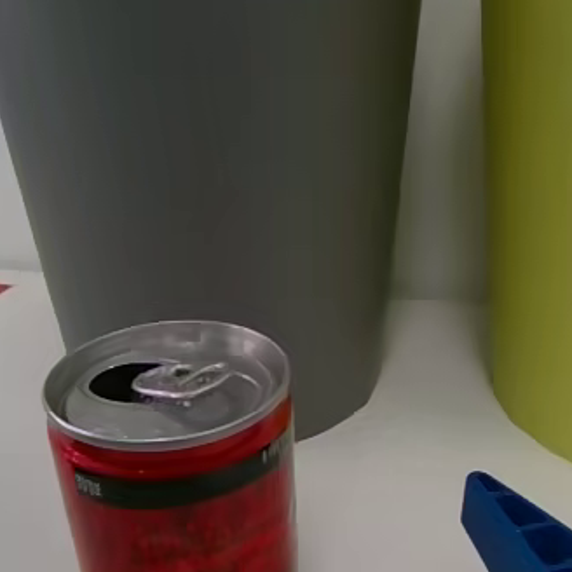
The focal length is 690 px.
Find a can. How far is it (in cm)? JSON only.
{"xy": [182, 555], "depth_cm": 13.3}
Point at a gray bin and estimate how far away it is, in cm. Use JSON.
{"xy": [189, 91], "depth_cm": 22.5}
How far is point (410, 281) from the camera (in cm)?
43.9
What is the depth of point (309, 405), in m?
0.296
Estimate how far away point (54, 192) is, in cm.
26.3
